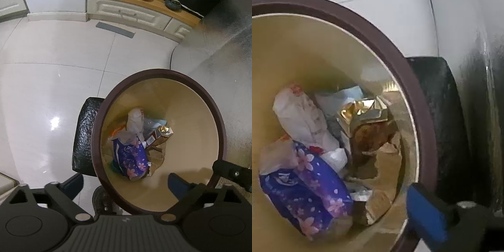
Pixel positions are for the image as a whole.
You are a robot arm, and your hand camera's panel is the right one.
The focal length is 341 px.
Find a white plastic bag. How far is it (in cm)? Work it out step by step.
Position in the image: (299, 115)
Endpoints: (278, 93), (344, 167)
Size in the image = sqrt((344 - 278)**2 + (167 - 93)**2) = 99 px
Real size ~ 12.1 cm
Depth = focal length * real size / size in the image = 341 * 12.1 / 99 = 41.7 cm
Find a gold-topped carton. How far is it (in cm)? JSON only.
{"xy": [363, 117], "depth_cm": 38.8}
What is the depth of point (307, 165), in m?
0.388
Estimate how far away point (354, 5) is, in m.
0.760
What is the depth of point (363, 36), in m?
0.224
